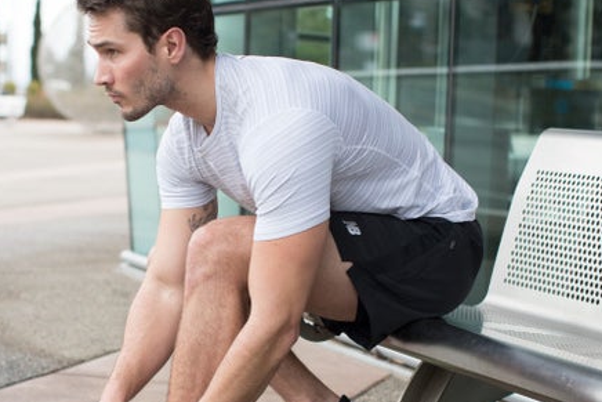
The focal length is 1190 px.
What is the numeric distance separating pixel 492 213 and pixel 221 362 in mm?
2425

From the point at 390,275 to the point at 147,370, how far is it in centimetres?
60

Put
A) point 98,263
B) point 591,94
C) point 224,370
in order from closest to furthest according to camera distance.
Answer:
point 224,370 → point 591,94 → point 98,263

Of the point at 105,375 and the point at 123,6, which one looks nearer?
the point at 123,6

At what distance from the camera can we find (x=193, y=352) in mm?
2541

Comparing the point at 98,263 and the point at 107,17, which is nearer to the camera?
the point at 107,17

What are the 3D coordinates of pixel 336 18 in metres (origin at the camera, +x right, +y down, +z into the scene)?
(0.16, -0.81, 5.40)

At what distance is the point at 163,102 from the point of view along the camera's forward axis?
103 inches

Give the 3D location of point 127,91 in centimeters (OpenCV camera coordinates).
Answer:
(-37, -24, 257)

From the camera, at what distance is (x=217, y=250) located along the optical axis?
8.53 feet

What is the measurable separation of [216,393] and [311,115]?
607mm

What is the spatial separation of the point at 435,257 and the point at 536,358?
405mm

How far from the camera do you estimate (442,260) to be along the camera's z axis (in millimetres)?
2788

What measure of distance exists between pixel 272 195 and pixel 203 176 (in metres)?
0.46

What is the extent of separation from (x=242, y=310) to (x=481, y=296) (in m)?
2.27

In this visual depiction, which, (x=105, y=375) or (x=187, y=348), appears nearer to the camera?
(x=187, y=348)

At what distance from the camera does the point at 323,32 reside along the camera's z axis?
548 centimetres

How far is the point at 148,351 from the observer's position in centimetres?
276

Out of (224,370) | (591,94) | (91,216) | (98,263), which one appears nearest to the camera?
(224,370)

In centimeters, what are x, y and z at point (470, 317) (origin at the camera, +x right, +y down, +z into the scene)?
(41, 28, 294)

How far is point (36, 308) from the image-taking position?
593 centimetres

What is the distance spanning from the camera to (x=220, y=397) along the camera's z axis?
7.92 ft

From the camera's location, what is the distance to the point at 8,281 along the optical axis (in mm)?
6803
